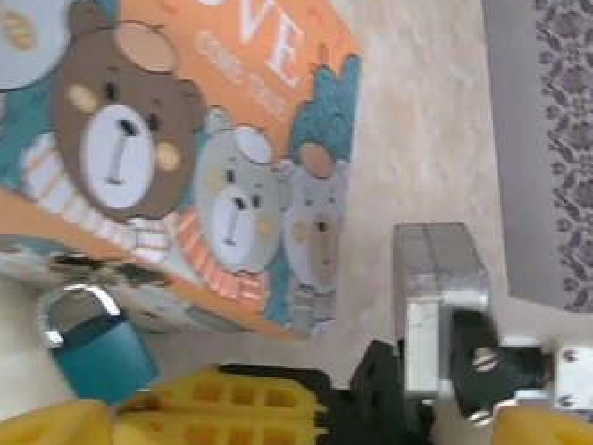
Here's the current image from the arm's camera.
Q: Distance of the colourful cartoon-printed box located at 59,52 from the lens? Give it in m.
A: 0.160 metres
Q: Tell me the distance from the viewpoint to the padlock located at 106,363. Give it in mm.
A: 205 millimetres
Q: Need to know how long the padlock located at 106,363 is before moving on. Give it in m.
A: 0.038 metres
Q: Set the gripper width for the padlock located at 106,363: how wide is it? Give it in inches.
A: 0.9 inches
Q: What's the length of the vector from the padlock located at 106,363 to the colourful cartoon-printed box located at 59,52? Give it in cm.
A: 9.4 centimetres
